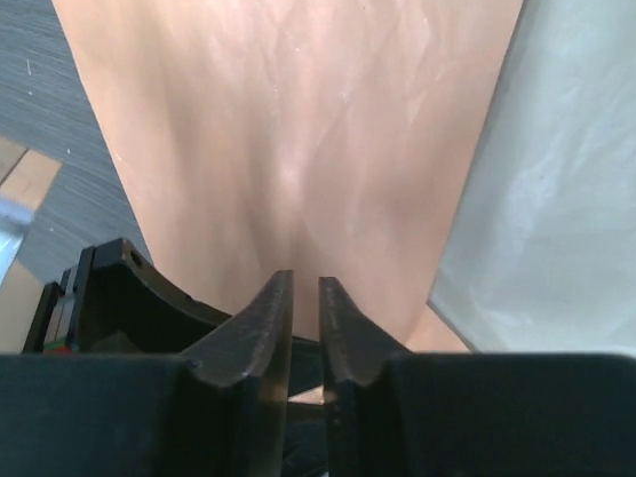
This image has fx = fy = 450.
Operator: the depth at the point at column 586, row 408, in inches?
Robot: 1.3 in or so.
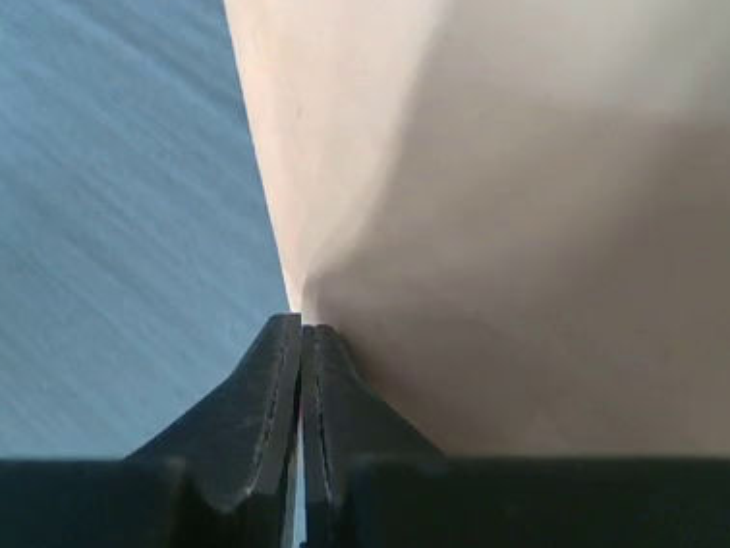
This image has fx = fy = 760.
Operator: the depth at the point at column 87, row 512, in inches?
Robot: 1.3 in or so.
